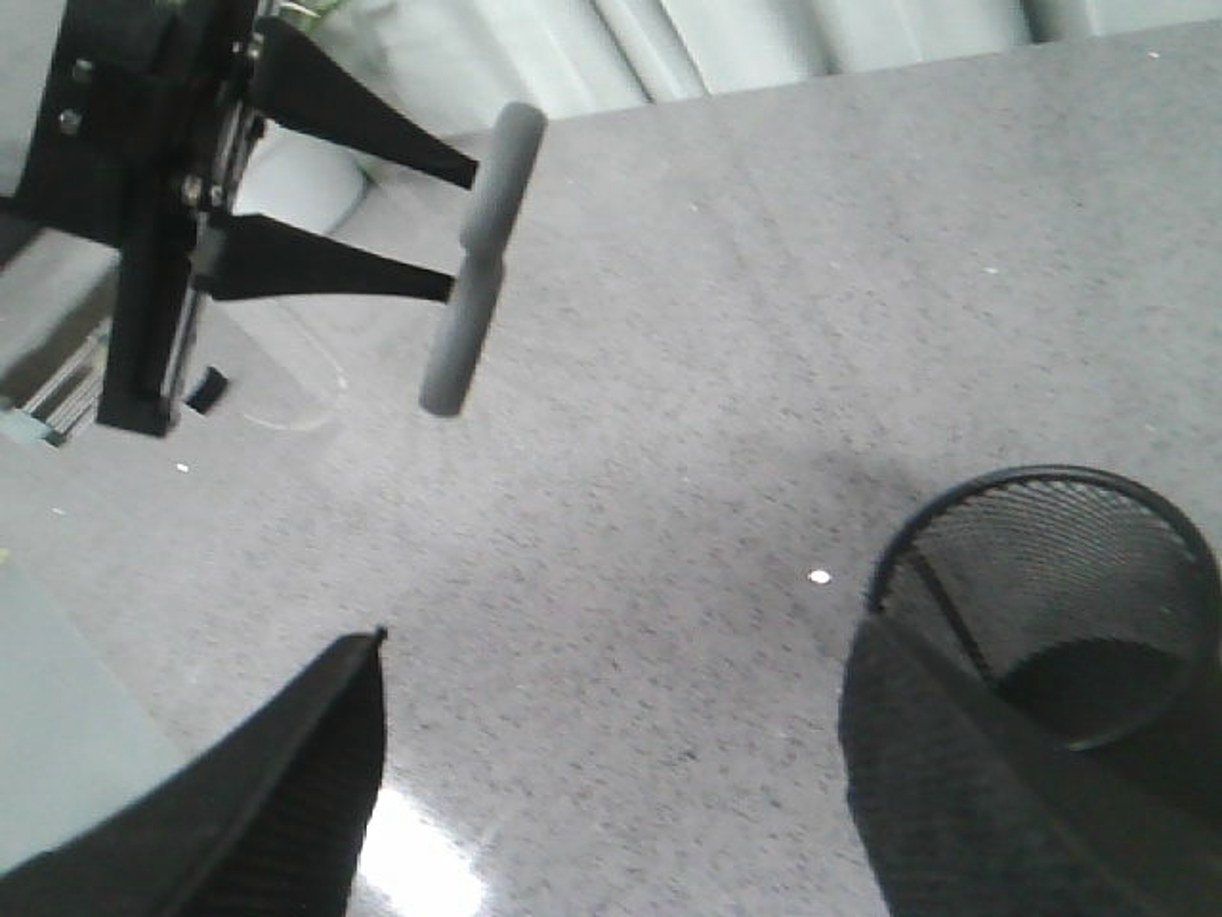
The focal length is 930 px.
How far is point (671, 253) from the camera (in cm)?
65.3
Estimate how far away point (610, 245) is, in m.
0.708
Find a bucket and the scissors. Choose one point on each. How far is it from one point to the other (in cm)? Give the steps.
Bucket: at (1070, 591), depth ≈ 30.6 cm
Scissors: at (480, 190), depth ≈ 23.4 cm
Gap across the image ≈ 21.3 cm
Depth gap = 30.6 - 23.4 = 7.2 cm
Straight-line distance = √(gap across the image² + depth gap²) = √(21.3² + 7.2²) = 22.5 cm
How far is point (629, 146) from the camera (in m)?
0.807
